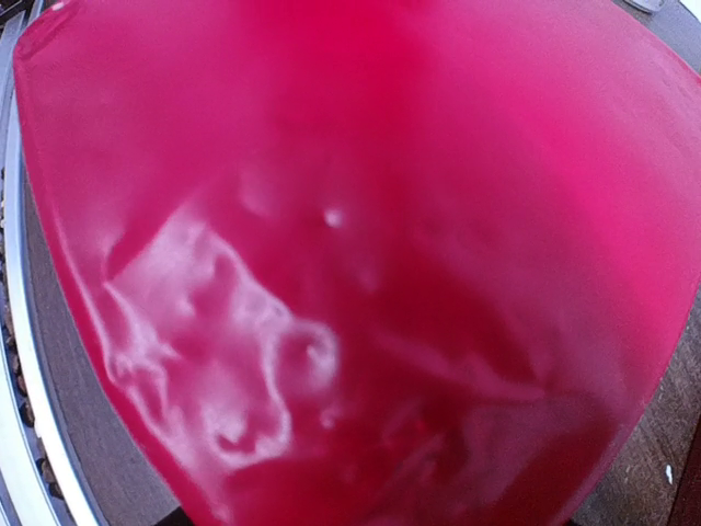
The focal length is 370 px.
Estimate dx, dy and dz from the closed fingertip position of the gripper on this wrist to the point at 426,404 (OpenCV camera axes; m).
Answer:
(0.019, -0.013, 0.008)

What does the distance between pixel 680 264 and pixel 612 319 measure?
0.060 m

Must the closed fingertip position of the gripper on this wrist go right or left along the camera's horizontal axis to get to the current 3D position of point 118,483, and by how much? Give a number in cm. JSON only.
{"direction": "left", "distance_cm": 7.7}

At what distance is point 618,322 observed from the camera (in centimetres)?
11.7

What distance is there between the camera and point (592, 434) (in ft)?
0.325

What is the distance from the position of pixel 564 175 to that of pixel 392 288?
93mm

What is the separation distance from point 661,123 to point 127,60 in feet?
0.969

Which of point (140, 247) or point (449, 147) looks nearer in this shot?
point (140, 247)

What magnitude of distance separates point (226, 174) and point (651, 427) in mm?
187

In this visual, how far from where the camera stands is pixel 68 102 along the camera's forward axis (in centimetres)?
12.7

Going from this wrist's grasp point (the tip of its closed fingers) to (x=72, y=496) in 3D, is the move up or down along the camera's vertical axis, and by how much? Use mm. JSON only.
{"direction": "down", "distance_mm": 24}

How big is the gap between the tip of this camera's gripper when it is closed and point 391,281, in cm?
5.4

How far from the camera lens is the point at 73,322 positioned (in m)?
0.103

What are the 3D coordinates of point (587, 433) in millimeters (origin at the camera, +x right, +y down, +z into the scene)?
(78, 58, 99)

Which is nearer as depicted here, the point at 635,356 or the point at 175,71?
the point at 635,356

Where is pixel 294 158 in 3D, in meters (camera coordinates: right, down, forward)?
(-0.022, -0.036, 0.127)

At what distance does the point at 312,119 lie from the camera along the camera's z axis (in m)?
0.133

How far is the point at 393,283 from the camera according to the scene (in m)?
0.114

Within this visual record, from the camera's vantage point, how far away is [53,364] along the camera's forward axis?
0.319 ft

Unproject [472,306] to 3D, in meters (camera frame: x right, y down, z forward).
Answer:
(0.037, 0.014, 0.113)

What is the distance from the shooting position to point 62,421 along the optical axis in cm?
9.1

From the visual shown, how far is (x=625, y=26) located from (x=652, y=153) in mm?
156

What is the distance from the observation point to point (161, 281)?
0.352ft

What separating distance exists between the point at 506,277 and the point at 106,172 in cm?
15.1

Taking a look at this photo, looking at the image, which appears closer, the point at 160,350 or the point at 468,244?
the point at 160,350
